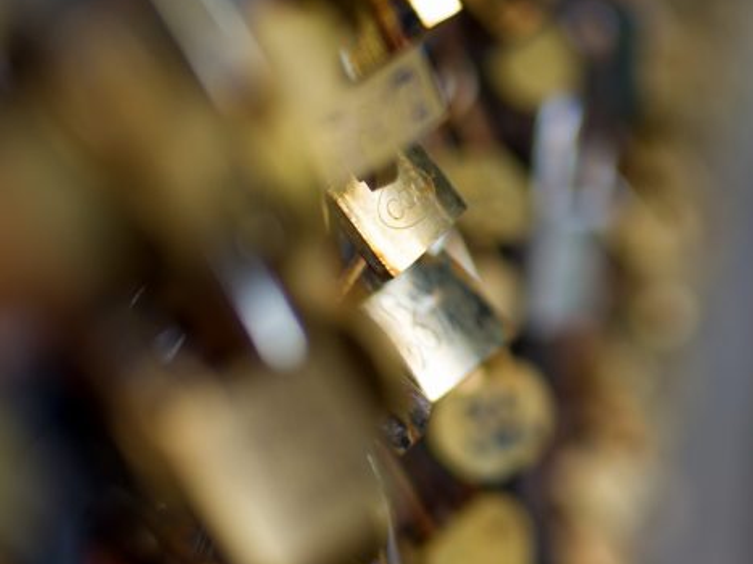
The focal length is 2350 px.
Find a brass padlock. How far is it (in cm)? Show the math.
Position in the image: (263, 461)
Edges: (128, 374), (386, 539)
Apparent size = √((386 - 128)² + (539 - 374)²) = 306 px
Actual size ≈ 4.8 cm
Distance = focal length · actual size / apparent size = 2350 · 4.8 / 306 = 36.9 cm
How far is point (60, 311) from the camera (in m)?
0.36
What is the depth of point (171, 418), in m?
0.37
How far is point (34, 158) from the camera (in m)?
0.35
